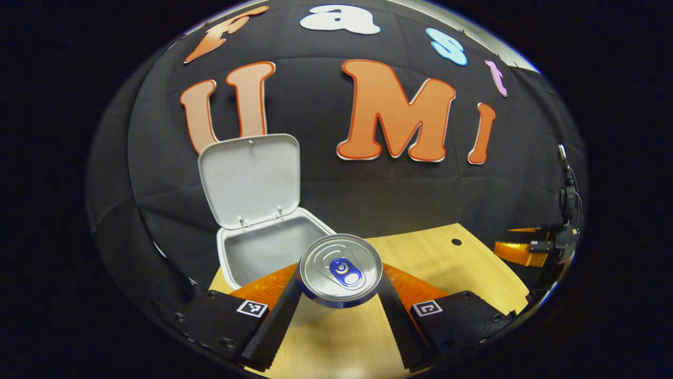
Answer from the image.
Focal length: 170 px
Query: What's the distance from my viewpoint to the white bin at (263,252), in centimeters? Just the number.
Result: 35.9
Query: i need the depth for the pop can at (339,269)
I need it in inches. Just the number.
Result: 4.3
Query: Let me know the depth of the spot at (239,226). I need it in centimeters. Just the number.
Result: 31.2
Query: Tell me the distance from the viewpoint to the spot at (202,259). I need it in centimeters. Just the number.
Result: 51.2
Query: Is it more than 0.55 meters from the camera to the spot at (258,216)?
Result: No.
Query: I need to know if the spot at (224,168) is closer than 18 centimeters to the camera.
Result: No.
